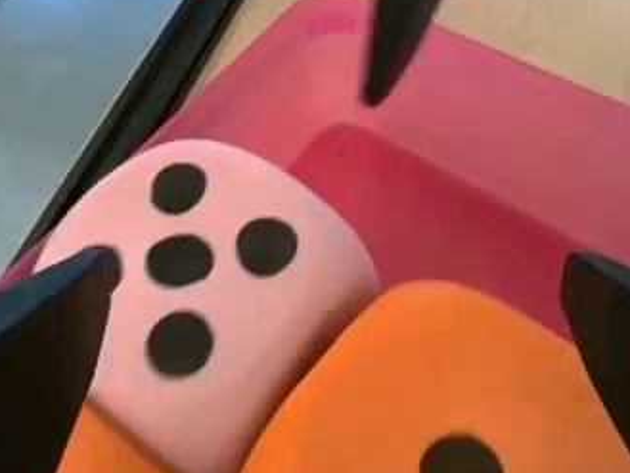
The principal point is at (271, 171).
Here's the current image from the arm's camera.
Question: Taking the camera as the origin, where is the pale pink die? Express it as x, y, z in cm along x right, y down, z forward.
Answer: (-2.0, 0.4, 16.6)

